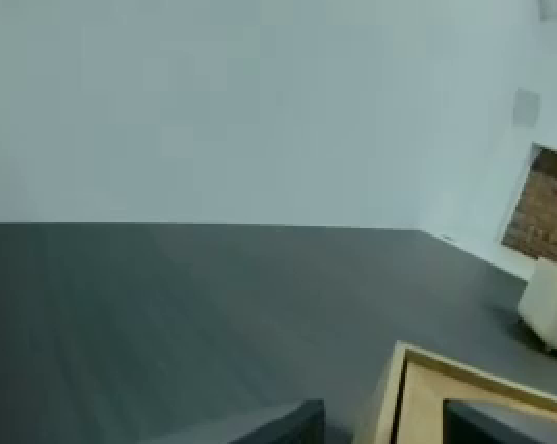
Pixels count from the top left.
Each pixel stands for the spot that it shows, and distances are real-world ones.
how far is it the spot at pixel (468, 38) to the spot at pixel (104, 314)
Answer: roughly 107.4 cm
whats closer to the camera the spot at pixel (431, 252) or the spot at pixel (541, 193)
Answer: the spot at pixel (431, 252)
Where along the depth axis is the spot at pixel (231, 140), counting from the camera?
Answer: roughly 49.2 cm
